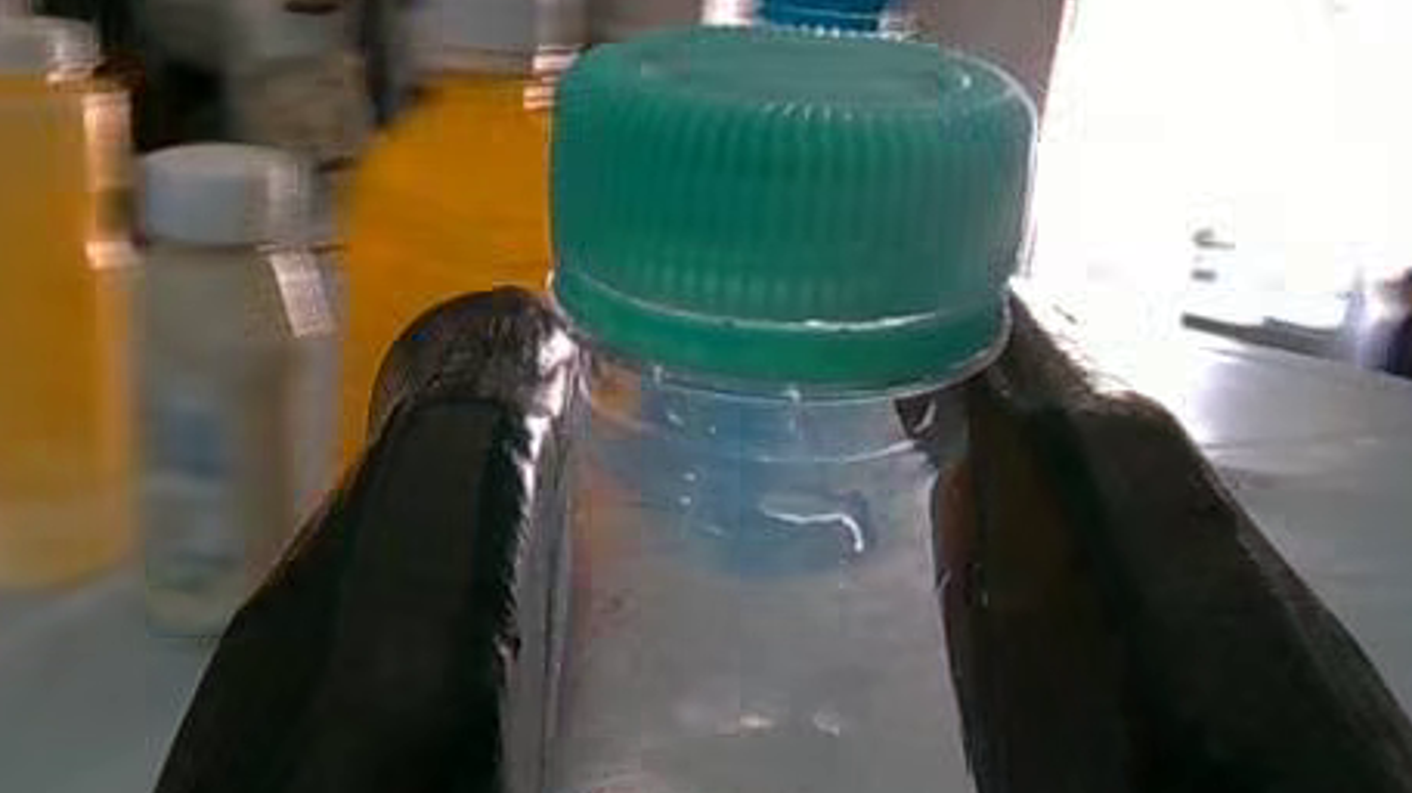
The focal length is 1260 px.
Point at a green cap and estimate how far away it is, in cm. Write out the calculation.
Location: (788, 205)
Endpoints: (552, 186), (1021, 227)
Size in the image = √((1021 − 552)² + (227 − 186)²) = 471 px
Real size ≈ 3.0 cm
Depth = focal length × real size / size in the image = 1260 × 3.0 / 471 = 8.0 cm
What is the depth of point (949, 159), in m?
0.07
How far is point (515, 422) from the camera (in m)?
0.07
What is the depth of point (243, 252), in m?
0.35
